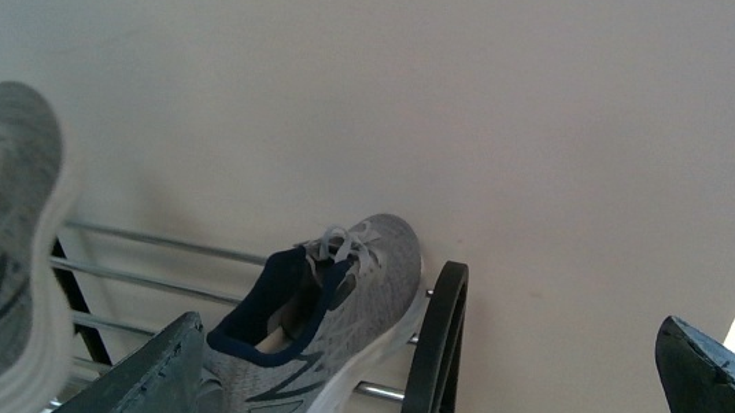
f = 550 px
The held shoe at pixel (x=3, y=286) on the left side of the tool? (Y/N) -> Y.
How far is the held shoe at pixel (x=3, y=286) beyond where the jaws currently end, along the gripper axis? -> About 179 millimetres.
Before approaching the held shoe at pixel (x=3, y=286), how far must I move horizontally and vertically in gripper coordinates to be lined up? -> 236 millimetres left; 132 millimetres down.
